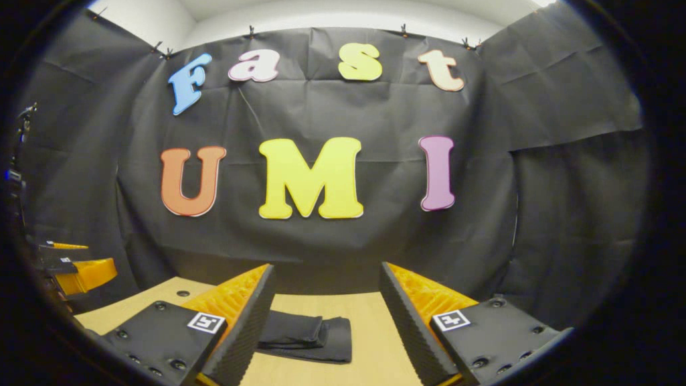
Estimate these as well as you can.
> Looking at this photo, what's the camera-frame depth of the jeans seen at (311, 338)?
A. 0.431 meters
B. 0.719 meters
A
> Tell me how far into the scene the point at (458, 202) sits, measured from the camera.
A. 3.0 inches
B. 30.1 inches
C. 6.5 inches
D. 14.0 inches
B
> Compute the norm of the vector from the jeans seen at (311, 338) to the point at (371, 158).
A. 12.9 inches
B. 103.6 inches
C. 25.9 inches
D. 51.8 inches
C
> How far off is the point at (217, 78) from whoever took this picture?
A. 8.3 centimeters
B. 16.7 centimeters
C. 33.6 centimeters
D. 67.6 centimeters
D
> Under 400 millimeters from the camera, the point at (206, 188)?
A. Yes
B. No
B
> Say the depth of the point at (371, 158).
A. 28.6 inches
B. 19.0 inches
A
